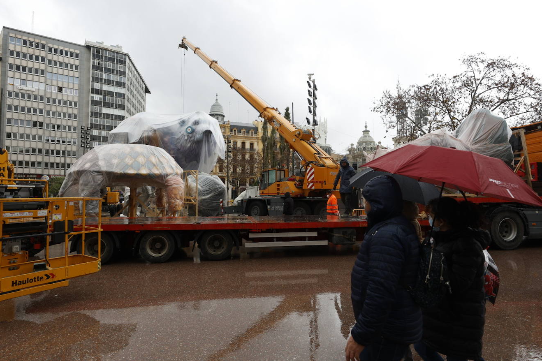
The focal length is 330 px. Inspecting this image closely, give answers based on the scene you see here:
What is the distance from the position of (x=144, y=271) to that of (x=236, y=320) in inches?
136

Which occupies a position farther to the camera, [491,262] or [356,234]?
[356,234]

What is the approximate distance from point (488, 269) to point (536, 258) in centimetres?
788

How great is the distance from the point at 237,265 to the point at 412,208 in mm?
5657

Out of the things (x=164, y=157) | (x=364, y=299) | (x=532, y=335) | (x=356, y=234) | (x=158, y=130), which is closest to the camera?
(x=364, y=299)

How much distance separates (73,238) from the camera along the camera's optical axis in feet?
24.1

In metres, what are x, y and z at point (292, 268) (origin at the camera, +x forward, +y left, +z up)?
(7.35, -0.48, -1.99)

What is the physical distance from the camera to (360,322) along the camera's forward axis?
203 cm

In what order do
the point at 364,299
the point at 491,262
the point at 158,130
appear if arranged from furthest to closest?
the point at 158,130 → the point at 491,262 → the point at 364,299

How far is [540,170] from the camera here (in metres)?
9.98

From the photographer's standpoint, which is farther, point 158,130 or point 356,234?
point 158,130

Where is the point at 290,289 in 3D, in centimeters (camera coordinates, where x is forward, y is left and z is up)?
(577, -34, -193)

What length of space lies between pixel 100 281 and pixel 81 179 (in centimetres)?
512

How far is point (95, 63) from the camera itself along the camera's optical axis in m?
71.1

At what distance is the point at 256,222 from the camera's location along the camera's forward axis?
26.1 ft

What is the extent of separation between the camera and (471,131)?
9.87 metres

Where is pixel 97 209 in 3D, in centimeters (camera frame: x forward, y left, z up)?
(1184, 632, -107)

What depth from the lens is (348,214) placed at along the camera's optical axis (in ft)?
37.2

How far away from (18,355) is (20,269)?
6.29 ft

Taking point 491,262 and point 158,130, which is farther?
point 158,130

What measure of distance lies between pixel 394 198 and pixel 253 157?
163ft

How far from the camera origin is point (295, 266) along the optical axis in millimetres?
7550

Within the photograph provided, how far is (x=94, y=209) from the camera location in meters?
11.3
